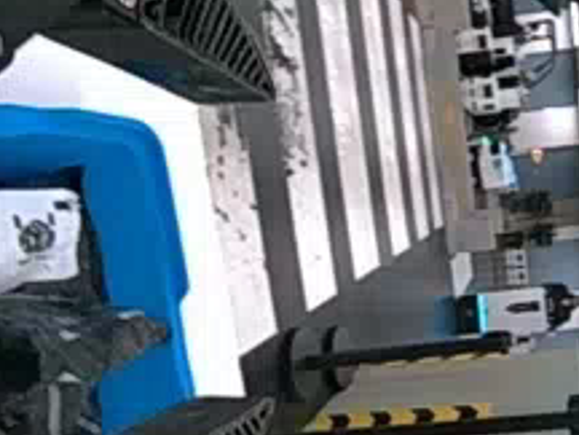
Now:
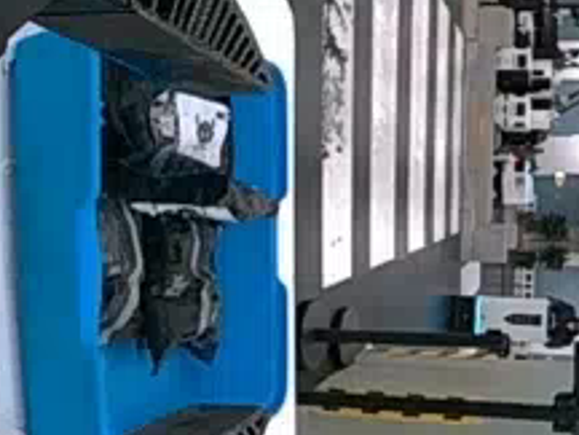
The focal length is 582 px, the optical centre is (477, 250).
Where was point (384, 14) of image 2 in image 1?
[331, 14]
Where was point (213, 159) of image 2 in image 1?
[64, 266]
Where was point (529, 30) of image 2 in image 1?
[485, 9]
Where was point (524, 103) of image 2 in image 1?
[490, 84]
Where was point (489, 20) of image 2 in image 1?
[443, 3]
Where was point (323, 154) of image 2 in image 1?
[286, 171]
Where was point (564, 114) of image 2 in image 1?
[532, 89]
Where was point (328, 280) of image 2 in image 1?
[312, 302]
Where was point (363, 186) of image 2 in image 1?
[335, 196]
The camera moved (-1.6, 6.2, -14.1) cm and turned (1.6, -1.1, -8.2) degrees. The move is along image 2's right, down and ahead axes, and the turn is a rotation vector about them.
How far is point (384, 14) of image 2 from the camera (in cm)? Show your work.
In image 1: (331, 14)
Lens distortion: small
Without the rotation = (331, 14) rotated by (-1.6, 1.1, 8.2) degrees = (378, 16)
Parallax in x = 378 - 384 = -6 px, too small to triangulate
Estimated depth ≈ 359.7 cm
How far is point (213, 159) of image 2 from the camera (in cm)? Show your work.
In image 1: (64, 266)
Lens distortion: too large to triangulate
Estimated depth ≈ 48.8 cm
